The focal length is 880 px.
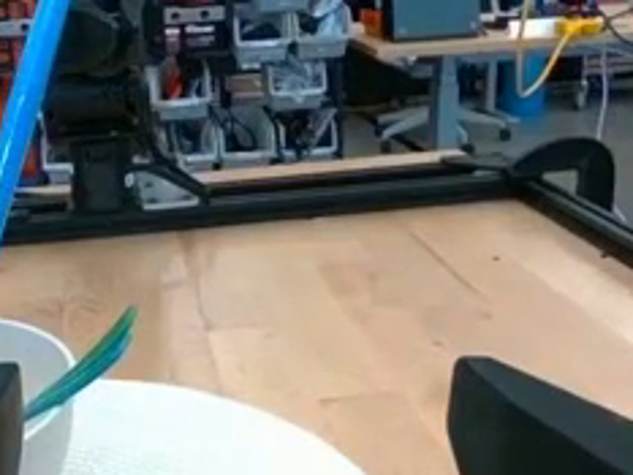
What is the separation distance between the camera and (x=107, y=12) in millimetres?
562

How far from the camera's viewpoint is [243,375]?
49.4cm

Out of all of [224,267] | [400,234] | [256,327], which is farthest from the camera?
[400,234]

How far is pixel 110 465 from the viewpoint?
403 mm

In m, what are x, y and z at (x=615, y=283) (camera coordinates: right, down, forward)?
(0.189, 0.030, 0.617)

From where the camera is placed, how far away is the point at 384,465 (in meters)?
0.41

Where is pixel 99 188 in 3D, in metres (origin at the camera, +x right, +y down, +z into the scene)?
(-0.187, -0.042, 0.728)

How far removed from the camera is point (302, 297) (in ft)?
1.97

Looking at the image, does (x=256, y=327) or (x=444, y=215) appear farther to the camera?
(x=444, y=215)

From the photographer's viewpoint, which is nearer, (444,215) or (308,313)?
(308,313)

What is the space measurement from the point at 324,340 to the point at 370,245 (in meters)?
0.17

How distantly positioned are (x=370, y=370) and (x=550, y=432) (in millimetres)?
418

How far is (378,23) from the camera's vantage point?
2408 millimetres

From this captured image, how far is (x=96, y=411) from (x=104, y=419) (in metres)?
0.01

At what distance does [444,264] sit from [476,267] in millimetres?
22

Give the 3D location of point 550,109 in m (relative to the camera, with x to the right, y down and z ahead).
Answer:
(1.048, -0.593, 4.351)

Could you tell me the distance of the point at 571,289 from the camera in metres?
0.61

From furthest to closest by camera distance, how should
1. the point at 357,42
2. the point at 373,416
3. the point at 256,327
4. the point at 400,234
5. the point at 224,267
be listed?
1. the point at 357,42
2. the point at 400,234
3. the point at 224,267
4. the point at 256,327
5. the point at 373,416

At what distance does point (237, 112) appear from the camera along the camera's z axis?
2.30 m

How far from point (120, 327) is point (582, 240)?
458mm

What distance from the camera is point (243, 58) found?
7.132 ft

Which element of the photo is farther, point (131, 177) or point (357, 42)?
point (357, 42)

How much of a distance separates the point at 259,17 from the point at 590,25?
0.82 m
